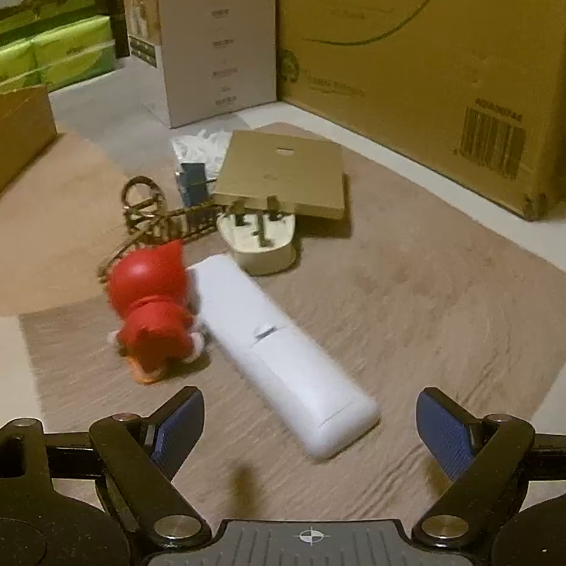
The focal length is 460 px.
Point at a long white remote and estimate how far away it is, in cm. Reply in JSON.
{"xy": [327, 410], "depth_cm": 19.6}
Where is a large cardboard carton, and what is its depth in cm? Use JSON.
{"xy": [462, 16], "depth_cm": 27.8}
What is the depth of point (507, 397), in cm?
21.3
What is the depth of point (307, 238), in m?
0.31
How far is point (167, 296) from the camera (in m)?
0.23
